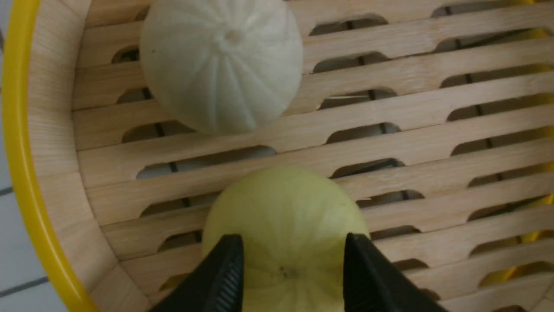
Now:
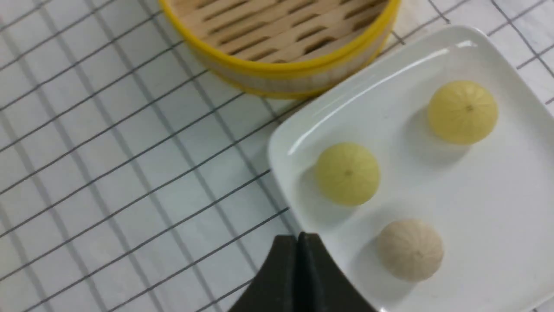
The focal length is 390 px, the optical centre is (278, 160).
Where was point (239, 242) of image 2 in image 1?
out of view
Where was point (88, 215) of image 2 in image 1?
out of view
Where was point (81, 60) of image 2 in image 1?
out of view
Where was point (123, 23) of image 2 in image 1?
out of view
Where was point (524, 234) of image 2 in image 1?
out of view
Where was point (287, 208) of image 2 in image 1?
out of view
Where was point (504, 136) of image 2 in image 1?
out of view
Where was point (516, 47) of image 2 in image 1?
out of view
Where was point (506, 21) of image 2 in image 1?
out of view
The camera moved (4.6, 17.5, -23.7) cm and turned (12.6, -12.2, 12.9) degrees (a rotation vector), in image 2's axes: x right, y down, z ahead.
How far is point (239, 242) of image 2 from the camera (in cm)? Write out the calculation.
Same point in image 1: out of view, so can't triangulate
Depth by eye ~ 38.0 cm
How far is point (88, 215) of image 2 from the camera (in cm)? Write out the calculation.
Same point in image 1: out of view, so can't triangulate
Depth by eye ~ 40.0 cm
